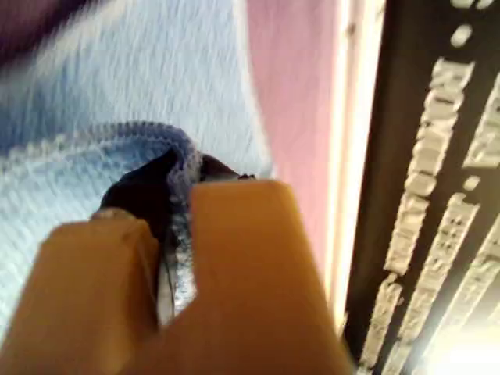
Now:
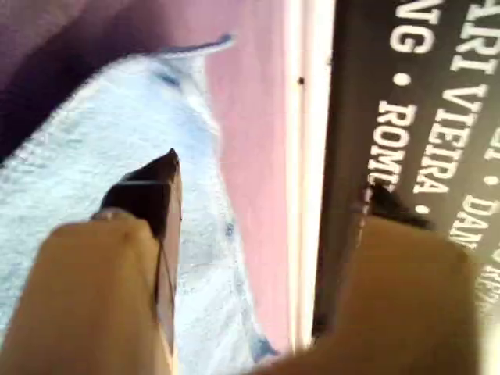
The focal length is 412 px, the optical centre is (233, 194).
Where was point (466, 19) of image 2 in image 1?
out of view
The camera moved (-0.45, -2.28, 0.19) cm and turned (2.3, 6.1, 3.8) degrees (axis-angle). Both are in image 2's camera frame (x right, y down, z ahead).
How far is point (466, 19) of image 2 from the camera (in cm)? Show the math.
In image 1: out of view, so can't triangulate
Estimated depth ≈ 25.7 cm
